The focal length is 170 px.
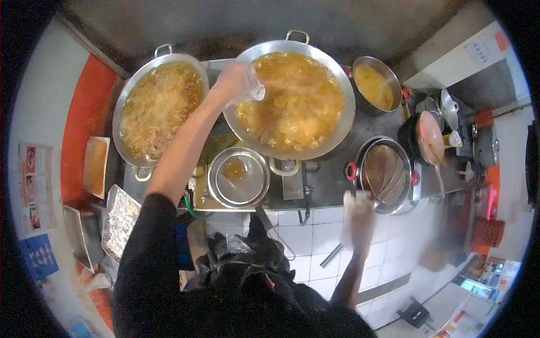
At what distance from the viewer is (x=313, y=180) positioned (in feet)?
2.626

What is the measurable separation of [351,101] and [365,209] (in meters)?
0.403

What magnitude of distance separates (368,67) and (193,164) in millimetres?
1040

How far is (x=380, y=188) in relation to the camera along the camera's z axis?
625 mm

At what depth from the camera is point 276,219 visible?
4.606 feet

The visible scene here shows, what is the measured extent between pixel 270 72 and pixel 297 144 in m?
0.294

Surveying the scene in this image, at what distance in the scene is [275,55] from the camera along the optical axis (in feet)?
1.949

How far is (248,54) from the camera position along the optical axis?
54.9cm

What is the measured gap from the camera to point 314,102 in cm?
59.1

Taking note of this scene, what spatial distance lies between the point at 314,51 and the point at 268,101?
312mm

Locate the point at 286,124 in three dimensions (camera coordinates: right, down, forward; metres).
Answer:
(0.041, -0.135, 0.576)

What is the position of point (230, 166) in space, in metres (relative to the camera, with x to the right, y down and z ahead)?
(-0.196, 0.009, 0.747)

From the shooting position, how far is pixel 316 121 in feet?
1.928

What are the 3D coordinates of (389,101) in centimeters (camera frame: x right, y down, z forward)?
(69.5, -37.9, 82.5)

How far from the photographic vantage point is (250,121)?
22.42 inches

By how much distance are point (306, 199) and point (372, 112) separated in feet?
1.989

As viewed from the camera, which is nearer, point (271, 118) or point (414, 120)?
point (271, 118)

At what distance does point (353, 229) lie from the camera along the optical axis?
0.391 meters

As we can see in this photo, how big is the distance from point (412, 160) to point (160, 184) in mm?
1155
